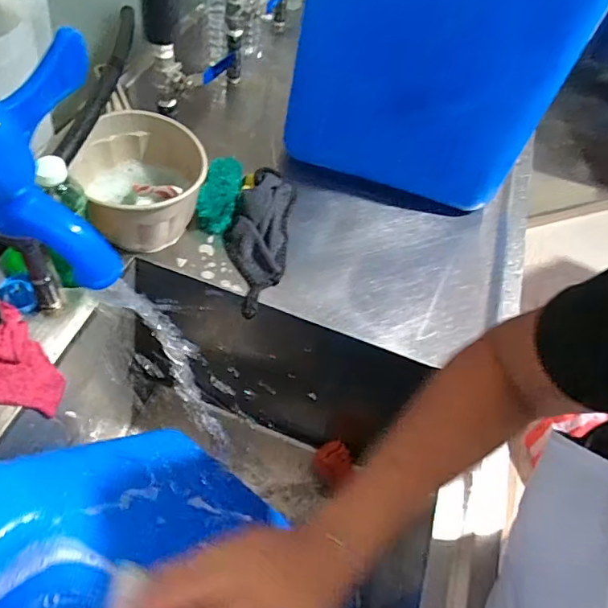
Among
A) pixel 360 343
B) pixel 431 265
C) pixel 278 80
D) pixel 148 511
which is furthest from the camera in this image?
pixel 278 80

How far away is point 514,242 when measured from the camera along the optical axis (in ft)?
2.42

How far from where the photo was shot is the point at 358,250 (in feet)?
2.29

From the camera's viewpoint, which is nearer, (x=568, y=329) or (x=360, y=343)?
(x=568, y=329)

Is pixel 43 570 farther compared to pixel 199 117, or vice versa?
pixel 199 117

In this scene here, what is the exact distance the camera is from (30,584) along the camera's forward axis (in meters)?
0.35

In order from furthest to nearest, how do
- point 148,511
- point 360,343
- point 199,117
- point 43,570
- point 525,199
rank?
point 199,117 → point 525,199 → point 360,343 → point 148,511 → point 43,570

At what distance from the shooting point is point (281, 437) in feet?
2.88

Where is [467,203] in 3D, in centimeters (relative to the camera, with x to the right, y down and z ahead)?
(23.3, -14.7, 75.4)

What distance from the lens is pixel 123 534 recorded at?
1.304ft

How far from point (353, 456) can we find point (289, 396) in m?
0.15

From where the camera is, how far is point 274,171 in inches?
28.63

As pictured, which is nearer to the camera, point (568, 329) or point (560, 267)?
point (568, 329)

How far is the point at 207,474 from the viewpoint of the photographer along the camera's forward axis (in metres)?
0.60

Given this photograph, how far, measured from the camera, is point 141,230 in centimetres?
58.2

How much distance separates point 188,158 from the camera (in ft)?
2.22

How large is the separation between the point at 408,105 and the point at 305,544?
21.39 inches

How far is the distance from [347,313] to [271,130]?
49.4cm

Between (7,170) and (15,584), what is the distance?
0.33 meters

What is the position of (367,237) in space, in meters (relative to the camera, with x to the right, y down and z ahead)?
(0.087, -0.095, 0.717)

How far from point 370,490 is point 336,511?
0.03 metres

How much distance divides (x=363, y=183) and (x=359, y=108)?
112 millimetres

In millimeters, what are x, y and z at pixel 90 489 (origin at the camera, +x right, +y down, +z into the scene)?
(-187, 162, 424)
